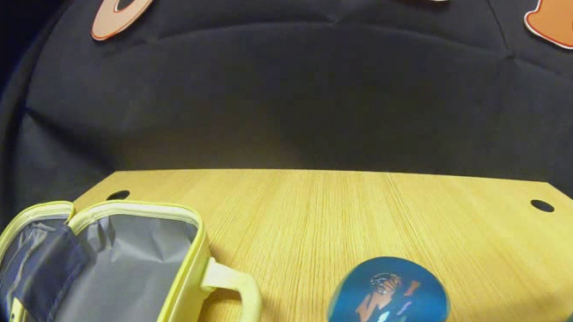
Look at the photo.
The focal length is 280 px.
Q1. Depth comparison between the wooden table seen at <390, 220> and pixel <494, 288>: which is farther?
A1. wooden table seen at <390, 220>

Q2. Depth comparison between pixel <559, 181> and pixel <407, 212>: which is farther?
A2. pixel <559, 181>

Q3. camera to the black cloth wall seen at <390, 108> distance pls
Report lengths in cm. Leave out the unit.
A3. 47.2

Q4. the camera and pixel <545, 199> more than 20 cm apart? Reply YES or NO.
A4. YES

Q5. Checking: how far is pixel <392, 9> from my camera right now, in cm? Leave out the unit.
A5. 38.0

Q6. how about pixel <423, 168>, is it farther than 31 cm from the camera
Reply YES or NO.
A6. YES

